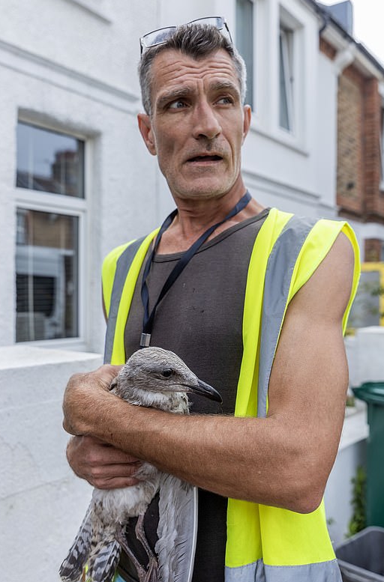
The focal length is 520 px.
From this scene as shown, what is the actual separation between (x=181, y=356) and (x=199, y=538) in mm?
529

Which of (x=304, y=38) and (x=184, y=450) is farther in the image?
(x=304, y=38)

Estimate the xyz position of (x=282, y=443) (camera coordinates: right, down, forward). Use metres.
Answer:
(0.22, 0.36, 1.23)

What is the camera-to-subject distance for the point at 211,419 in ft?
4.32

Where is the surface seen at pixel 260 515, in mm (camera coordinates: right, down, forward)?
(186, 609, 1386)

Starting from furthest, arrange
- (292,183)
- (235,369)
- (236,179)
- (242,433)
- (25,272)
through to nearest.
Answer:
1. (292,183)
2. (25,272)
3. (236,179)
4. (235,369)
5. (242,433)

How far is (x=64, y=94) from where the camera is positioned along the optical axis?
5622mm

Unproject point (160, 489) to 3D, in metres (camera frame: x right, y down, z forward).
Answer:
(-0.09, 0.55, 1.42)

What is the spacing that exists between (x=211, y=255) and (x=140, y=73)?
2.43 feet

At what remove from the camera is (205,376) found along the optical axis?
1537 mm

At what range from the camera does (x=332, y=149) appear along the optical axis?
1096cm

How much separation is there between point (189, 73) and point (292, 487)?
1.28 m

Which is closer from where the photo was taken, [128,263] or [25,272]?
[128,263]

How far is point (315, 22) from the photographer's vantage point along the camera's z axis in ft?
32.7

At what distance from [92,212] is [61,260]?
2.21ft

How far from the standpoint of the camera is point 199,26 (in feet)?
5.56

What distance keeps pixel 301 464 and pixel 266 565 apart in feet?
1.09

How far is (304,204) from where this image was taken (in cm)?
1005

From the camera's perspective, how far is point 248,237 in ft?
5.34

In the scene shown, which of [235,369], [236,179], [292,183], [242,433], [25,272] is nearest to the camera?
[242,433]

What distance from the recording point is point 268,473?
123cm

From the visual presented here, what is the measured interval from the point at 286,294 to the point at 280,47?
9.66 metres

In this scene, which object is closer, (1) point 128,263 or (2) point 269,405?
(2) point 269,405
